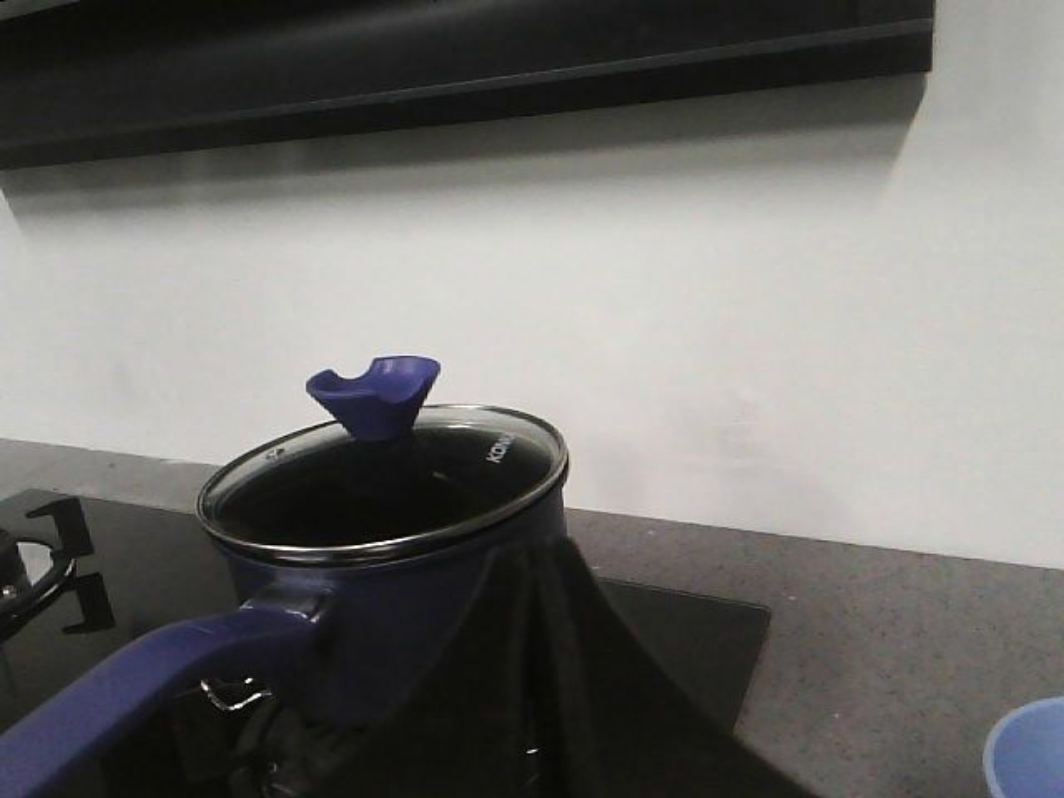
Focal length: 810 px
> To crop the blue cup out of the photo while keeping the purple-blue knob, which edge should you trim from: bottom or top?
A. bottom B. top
A
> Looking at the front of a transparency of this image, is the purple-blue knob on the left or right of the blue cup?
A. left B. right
A
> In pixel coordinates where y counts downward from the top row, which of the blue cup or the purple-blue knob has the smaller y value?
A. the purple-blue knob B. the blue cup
A
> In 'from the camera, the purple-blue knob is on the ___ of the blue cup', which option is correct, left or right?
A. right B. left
B
